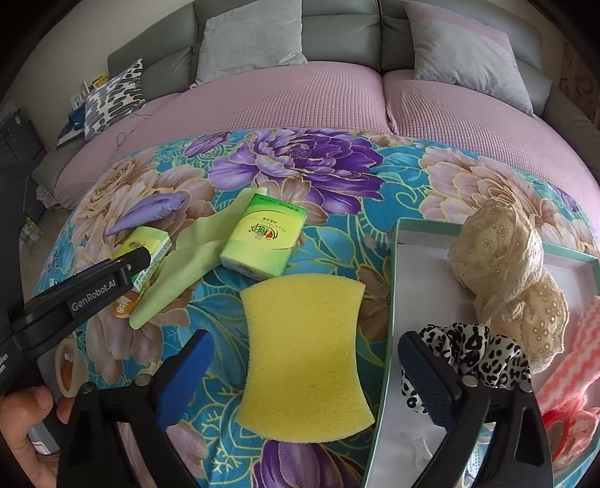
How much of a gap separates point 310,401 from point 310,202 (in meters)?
0.164

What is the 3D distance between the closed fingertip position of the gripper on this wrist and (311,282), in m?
0.027

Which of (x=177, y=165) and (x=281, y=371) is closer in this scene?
(x=281, y=371)

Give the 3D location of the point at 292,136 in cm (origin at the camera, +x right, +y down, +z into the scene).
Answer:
(-1.6, -16.8, 27.0)

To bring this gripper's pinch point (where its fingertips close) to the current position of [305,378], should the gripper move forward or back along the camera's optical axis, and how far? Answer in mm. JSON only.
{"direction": "back", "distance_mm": 19}

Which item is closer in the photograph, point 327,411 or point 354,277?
point 327,411

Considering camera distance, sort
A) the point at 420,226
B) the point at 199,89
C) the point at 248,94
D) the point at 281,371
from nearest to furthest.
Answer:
1. the point at 281,371
2. the point at 420,226
3. the point at 248,94
4. the point at 199,89

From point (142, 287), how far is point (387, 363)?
0.648 feet

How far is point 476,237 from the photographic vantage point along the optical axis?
0.129 m

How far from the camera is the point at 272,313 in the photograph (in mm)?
128

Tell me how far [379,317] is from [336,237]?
0.073 metres

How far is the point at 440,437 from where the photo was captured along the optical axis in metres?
0.100

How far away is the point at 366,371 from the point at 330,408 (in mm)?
42

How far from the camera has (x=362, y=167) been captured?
222mm

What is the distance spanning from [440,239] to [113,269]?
0.724 feet

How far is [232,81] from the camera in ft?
1.520

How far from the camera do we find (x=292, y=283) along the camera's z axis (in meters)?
0.134

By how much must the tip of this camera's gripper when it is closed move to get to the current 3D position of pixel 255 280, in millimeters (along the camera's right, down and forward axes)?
(-39, -25, 47)

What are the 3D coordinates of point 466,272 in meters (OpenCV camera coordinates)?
(0.119, 0.006, 0.138)

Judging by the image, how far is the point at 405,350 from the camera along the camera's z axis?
9.8 centimetres

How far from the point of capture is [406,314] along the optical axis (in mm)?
146

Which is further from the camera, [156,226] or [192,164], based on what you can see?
[192,164]

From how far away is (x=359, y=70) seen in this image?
481 millimetres

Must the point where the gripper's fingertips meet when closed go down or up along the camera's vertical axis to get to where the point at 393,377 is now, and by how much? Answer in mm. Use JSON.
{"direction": "down", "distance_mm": 36}

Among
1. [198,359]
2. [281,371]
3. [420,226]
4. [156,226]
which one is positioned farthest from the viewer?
[156,226]

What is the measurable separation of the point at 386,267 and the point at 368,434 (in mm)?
121

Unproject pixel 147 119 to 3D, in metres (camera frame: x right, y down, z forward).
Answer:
(-0.494, -0.457, 0.490)
